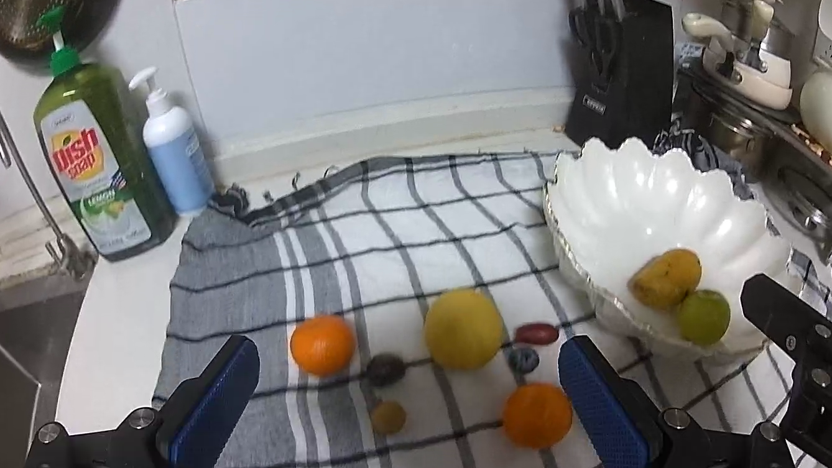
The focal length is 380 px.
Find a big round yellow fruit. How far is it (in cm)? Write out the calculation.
Pixel: (463, 329)
Endpoints: (447, 291), (479, 368)
Span in pixels = sqrt((479 - 447)^2 + (368 - 291)^2) = 83 px
Physical span: about 5.8 cm
Depth = focal length * physical span / span in pixels = 380 * 5.8 / 83 = 26.6 cm
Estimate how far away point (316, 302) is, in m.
0.32
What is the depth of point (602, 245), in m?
0.35
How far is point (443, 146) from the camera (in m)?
0.51
